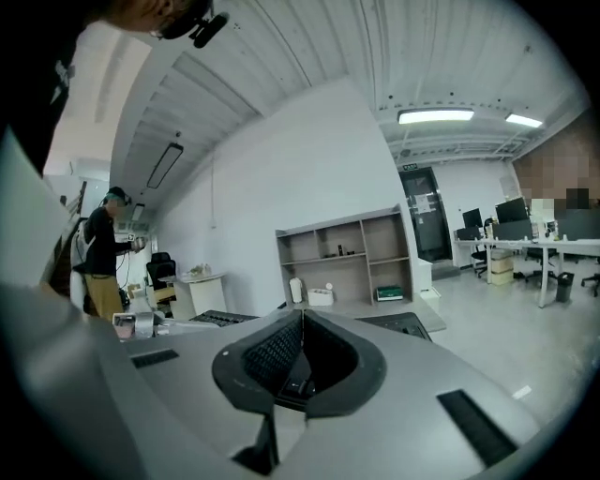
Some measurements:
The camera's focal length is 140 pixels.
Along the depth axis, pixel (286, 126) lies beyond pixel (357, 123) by 29 centimeters.
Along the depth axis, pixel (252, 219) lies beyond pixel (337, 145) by 34 centimeters.
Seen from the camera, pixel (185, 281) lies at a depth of 103 centimeters.
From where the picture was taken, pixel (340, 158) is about 102 centimeters away.
